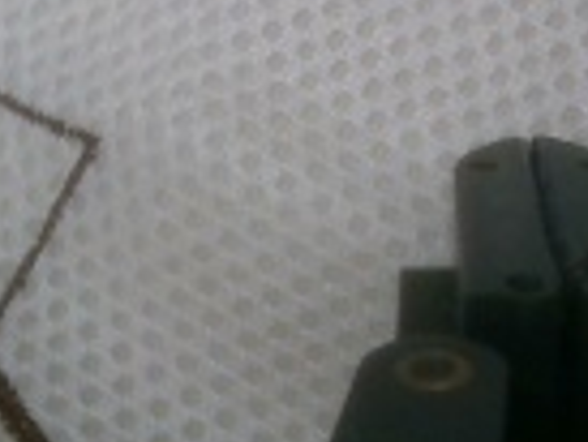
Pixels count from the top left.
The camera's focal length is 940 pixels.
the point at [251, 143] range from camera:
13.5 centimeters
lens-to-point at [508, 32] distance:
12.6 centimeters
camera-to-point at [341, 229] distance:
12.7 centimeters
camera depth of the point at [259, 165]:
13.4 centimeters
measured depth of the point at [203, 285]:
13.0 centimeters
the point at [302, 439] depth from viewpoint:
11.4 centimeters
